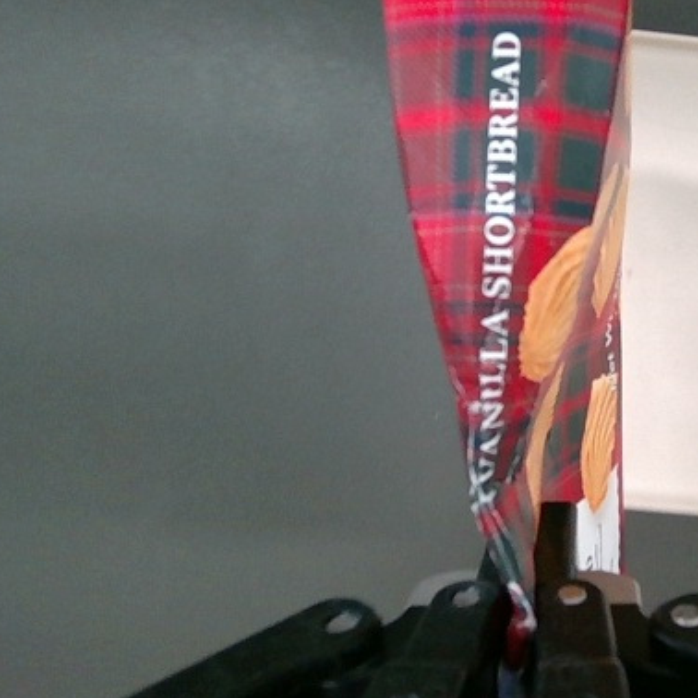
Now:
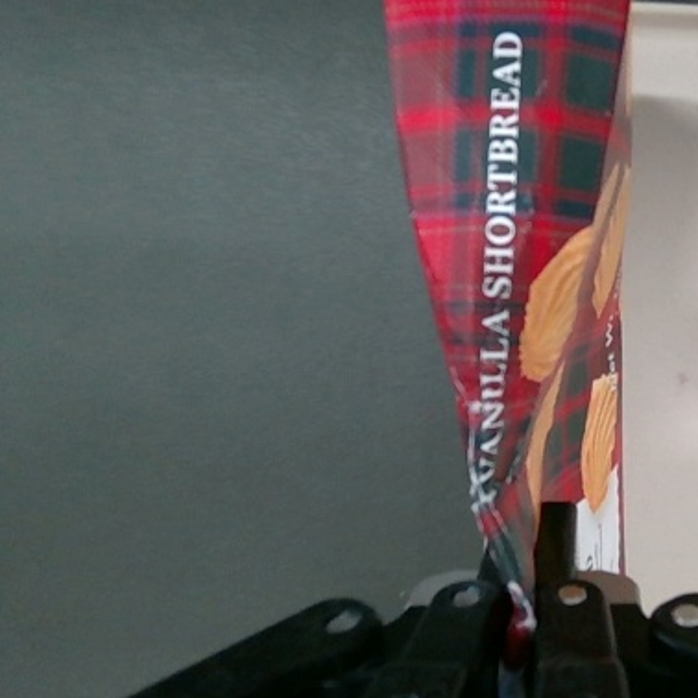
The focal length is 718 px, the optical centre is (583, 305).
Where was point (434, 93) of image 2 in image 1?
moved
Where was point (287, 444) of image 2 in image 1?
[360, 311]
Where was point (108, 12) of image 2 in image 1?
[248, 11]
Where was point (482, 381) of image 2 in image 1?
moved
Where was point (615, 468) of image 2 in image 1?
moved
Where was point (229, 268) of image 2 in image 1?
[325, 190]
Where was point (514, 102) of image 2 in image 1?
moved
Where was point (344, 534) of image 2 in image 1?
[396, 374]
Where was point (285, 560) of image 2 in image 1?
[355, 391]
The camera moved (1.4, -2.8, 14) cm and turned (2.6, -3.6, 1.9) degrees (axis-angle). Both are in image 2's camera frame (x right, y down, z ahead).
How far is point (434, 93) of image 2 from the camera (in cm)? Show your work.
In image 1: it moved, so can't triangulate
Depth ≈ 11.2 cm
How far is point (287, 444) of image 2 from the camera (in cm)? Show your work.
In image 1: (360, 311)
Lens distortion: small
Corrected for the turn = (360, 311) rotated by (-2.6, 3.6, -1.9) degrees = (409, 350)
Disparity in x = 409 - 287 = 122 px
Pixels from centre = 409 - 583 = -174 px
Depth = (focal length · move right - pixels from centre · move ahead) / disparity = (718 · 1.4 - (-174) · 14) / 122 = (1005.2 - (-2436)) / 122 = 3441.2 / 122 = 28.2 cm
